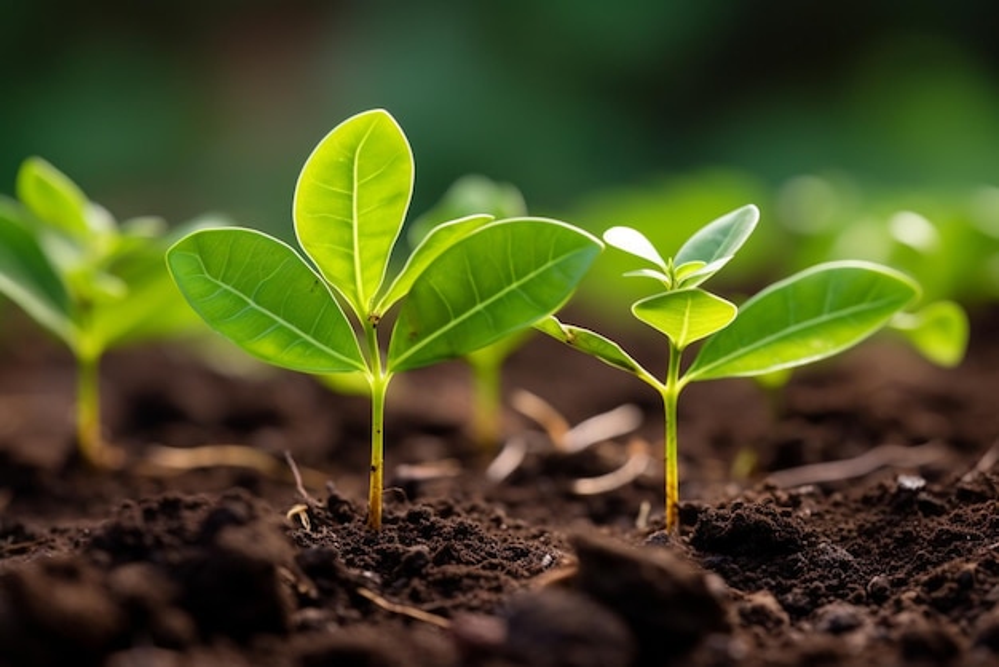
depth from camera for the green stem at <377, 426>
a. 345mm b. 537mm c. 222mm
a

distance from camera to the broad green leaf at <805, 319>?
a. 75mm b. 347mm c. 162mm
b

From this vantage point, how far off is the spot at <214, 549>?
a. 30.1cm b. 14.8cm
a

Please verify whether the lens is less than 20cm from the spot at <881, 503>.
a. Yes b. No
b

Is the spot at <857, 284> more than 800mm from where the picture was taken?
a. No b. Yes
a

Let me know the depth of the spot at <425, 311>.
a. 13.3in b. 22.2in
a

